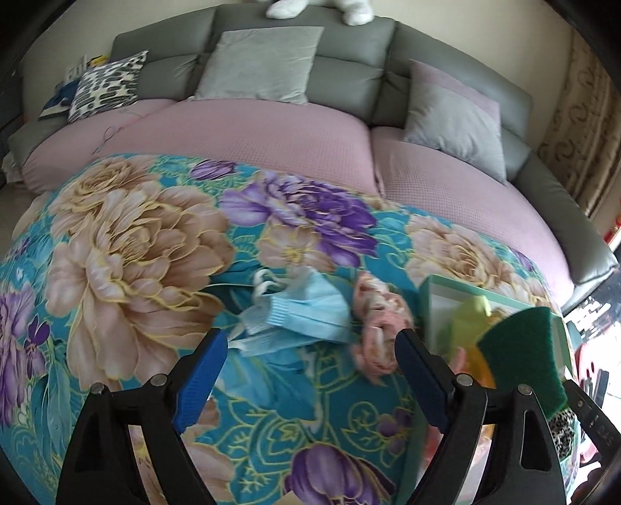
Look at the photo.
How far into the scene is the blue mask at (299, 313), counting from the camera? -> Approx. 0.16 m
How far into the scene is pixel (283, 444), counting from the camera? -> Approx. 0.14 m
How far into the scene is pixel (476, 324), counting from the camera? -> Approx. 0.17 m
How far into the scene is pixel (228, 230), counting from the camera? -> Approx. 0.25 m
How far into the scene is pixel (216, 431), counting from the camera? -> Approx. 0.13 m
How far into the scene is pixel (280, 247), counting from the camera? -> Approx. 0.25 m
